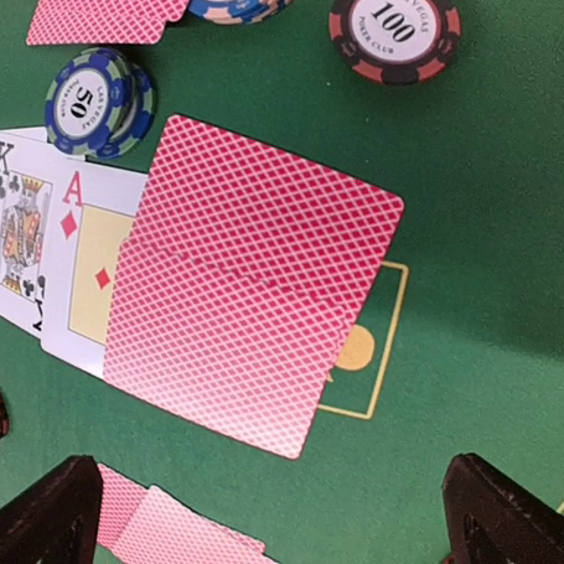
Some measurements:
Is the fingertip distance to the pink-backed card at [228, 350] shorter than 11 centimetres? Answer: Yes
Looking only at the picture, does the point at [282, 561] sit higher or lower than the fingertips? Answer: Lower
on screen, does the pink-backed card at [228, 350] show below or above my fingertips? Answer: Above
